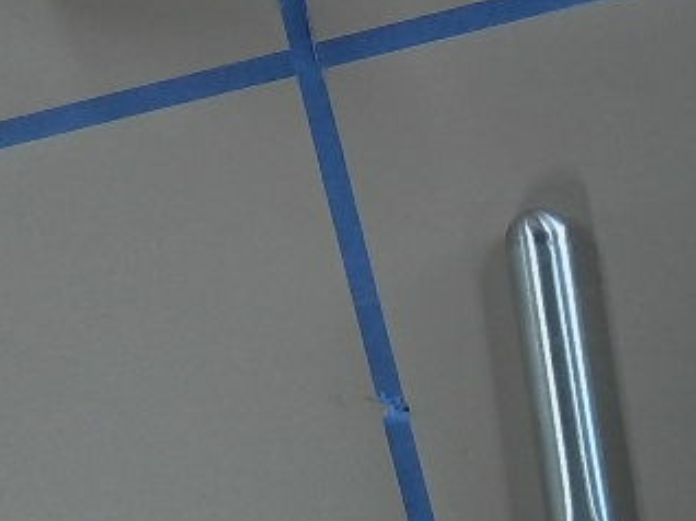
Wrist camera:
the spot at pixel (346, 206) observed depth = 15 inches
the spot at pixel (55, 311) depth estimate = 15 inches
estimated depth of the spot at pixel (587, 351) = 15 inches
